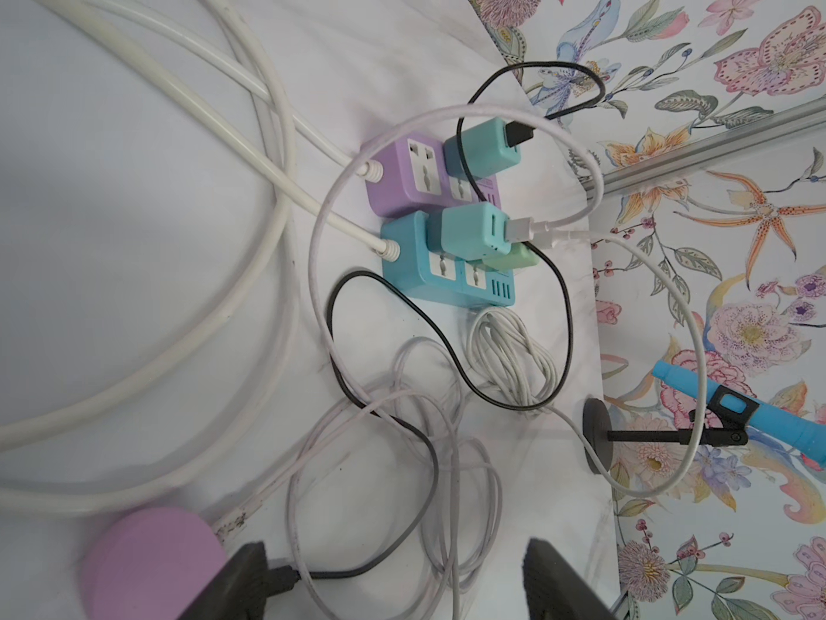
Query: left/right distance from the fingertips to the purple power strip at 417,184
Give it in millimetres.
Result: right 13 mm
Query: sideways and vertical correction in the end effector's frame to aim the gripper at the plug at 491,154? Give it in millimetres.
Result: right 66 mm; up 73 mm
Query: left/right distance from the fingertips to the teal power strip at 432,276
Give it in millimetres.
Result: right 24 mm
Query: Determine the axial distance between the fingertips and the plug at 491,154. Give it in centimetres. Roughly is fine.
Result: 24 cm
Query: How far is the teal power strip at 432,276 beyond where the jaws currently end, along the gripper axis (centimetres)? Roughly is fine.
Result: 20 cm
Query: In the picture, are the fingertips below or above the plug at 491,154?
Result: below
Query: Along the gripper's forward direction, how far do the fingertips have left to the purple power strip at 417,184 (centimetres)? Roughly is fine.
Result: 22 cm
